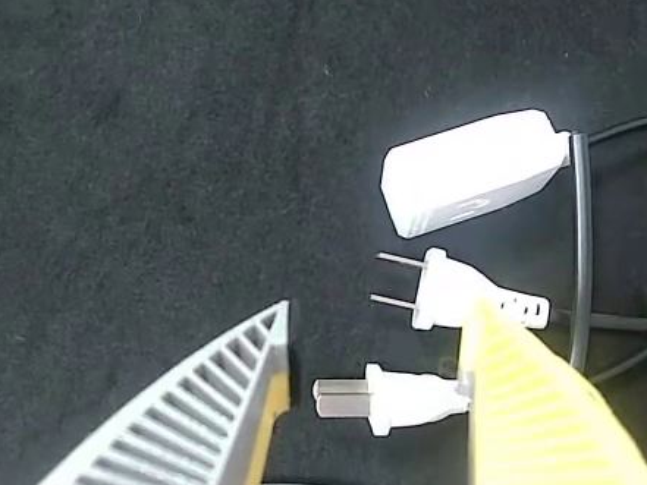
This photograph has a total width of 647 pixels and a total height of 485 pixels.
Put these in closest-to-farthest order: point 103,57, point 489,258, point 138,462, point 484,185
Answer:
point 138,462 < point 484,185 < point 489,258 < point 103,57

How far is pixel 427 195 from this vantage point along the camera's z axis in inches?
7.28

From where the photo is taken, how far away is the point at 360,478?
0.192 metres

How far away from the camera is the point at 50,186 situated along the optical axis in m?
0.215

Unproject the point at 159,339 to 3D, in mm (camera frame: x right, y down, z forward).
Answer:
(-49, 29, 203)

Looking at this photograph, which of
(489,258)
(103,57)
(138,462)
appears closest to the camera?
(138,462)

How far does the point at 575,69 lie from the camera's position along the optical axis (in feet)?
0.724

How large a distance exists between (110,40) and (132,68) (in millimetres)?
14

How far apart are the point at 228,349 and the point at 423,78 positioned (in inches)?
5.44

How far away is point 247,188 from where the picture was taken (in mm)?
213

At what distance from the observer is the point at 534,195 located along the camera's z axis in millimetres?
210

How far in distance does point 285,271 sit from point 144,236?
0.046 m

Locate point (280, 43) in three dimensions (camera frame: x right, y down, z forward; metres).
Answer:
(-0.015, -0.068, 0.226)

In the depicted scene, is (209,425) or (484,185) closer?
(209,425)

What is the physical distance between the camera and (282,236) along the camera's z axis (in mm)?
209

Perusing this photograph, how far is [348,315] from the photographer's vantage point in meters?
0.203

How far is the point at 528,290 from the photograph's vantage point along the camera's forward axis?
203 mm

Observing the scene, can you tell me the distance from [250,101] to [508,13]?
94 mm

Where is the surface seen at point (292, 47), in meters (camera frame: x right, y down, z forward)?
(-0.010, -0.066, 0.225)

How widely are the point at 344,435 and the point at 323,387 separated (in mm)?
17

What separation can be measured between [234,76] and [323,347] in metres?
0.095

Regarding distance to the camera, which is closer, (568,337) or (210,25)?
(568,337)
